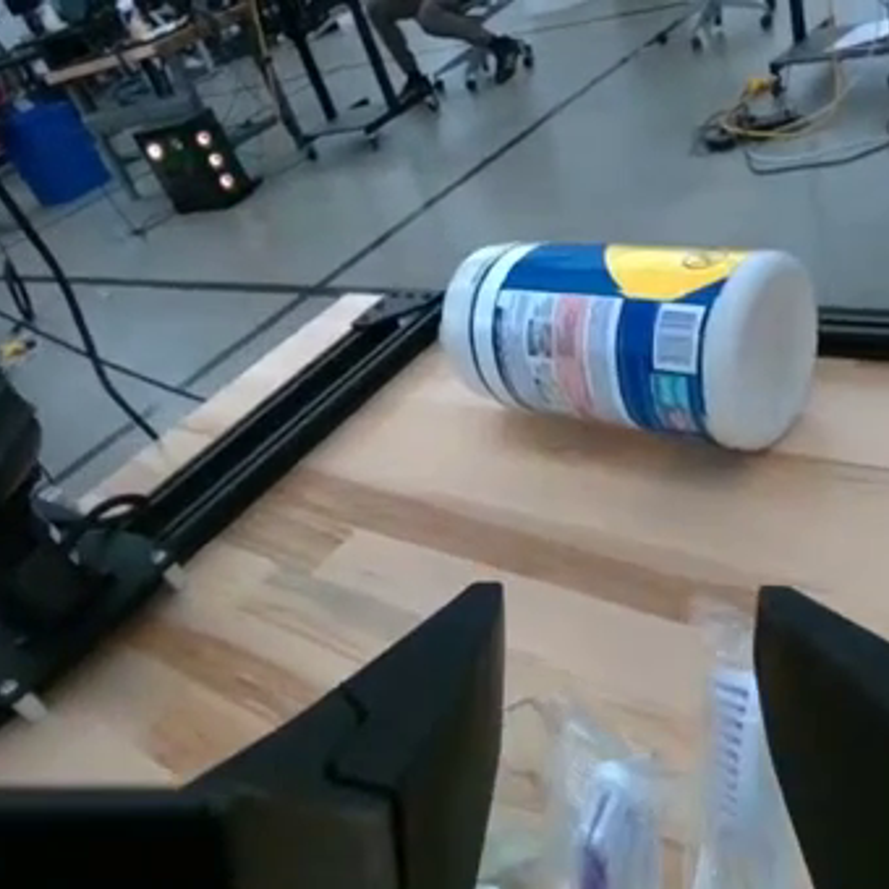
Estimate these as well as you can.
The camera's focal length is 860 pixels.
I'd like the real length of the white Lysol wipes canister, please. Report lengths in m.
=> Around 0.229 m.
